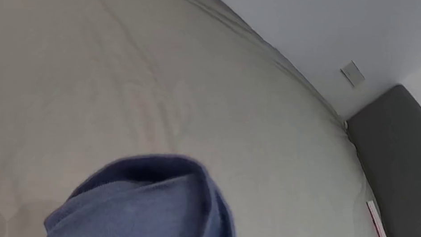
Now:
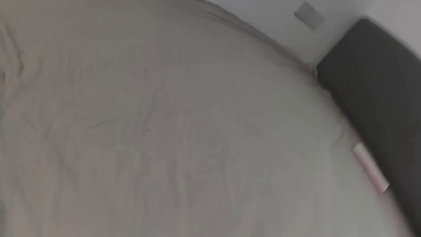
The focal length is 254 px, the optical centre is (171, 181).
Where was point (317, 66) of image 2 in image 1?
[347, 121]
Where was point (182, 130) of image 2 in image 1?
[269, 180]
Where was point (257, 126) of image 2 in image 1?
[308, 181]
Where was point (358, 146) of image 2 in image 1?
[371, 201]
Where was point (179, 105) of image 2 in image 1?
[266, 159]
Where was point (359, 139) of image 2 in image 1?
[372, 195]
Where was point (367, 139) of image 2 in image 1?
[377, 197]
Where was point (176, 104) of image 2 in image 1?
[264, 158]
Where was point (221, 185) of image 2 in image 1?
[290, 226]
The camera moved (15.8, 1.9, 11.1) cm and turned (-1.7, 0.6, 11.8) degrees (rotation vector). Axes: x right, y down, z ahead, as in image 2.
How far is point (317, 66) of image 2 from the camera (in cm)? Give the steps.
In image 1: (347, 121)
Lens distortion: too large to triangulate
Depth ≈ 128.1 cm
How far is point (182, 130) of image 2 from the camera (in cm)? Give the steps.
In image 1: (269, 180)
Lens distortion: too large to triangulate
Depth ≈ 34.3 cm
